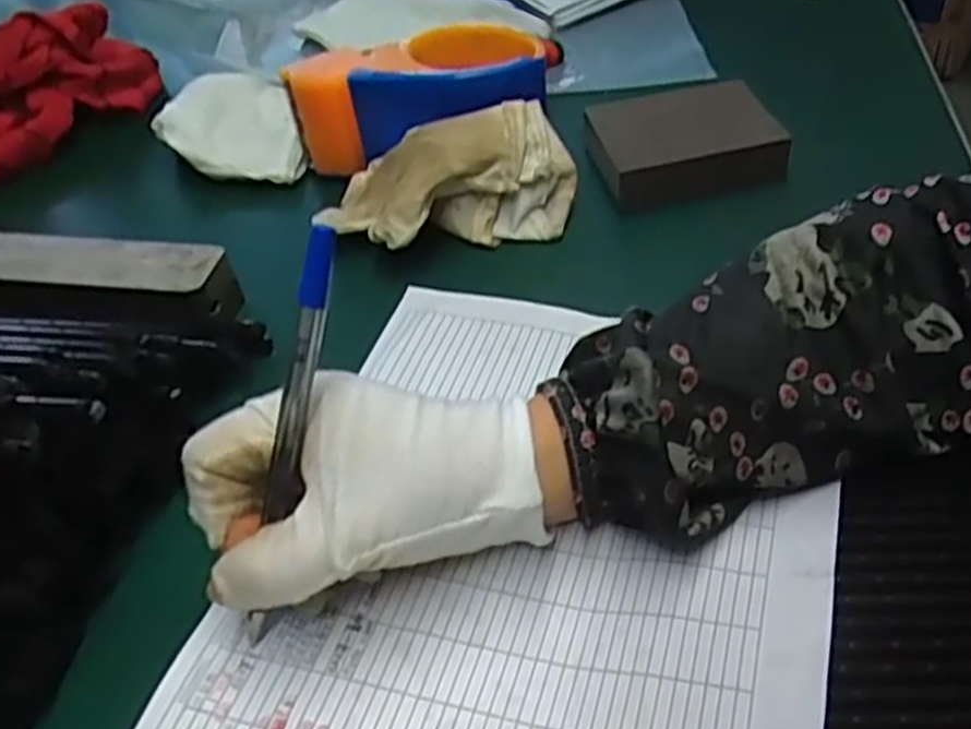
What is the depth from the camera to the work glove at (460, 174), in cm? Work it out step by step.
Edge pixels: (313, 216), (576, 193)
Real size across the line of sight ≈ 13.0 cm
Apparent size = √((576 - 313)² + (216 - 193)²) = 264 px
Focal length ≈ 840 px
Depth = focal length · real size / apparent size = 840 · 13.0 / 264 = 41.4 cm
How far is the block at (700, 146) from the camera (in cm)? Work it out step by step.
Edge pixels: (594, 164), (785, 128)
Real size across the line of sight ≈ 10.5 cm
Apparent size = √((785 - 594)² + (164 - 128)²) = 194 px
Depth = focal length · real size / apparent size = 840 · 10.5 / 194 = 45.5 cm
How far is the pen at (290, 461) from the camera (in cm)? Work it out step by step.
Edge pixels: (327, 227), (258, 642)
Real size across the line of sight ≈ 13.0 cm
Apparent size = √((327 - 258)² + (642 - 227)²) = 421 px
Depth = focal length · real size / apparent size = 840 · 13.0 / 421 = 25.9 cm
